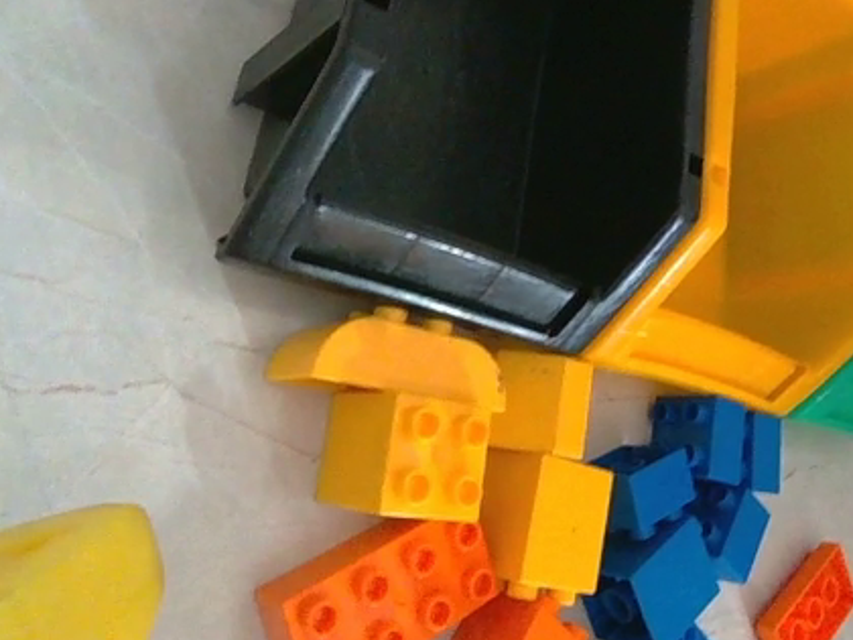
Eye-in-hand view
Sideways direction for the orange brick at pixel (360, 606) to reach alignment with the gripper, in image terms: right.
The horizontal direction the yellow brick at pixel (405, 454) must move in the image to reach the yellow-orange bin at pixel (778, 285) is right.
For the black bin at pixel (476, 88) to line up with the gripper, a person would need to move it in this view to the right.
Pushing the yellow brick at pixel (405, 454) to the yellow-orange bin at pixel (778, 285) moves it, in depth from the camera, farther
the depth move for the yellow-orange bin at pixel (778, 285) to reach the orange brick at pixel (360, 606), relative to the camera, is closer
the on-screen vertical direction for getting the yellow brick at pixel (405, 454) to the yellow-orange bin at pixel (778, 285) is up
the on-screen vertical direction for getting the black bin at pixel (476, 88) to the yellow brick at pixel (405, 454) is down
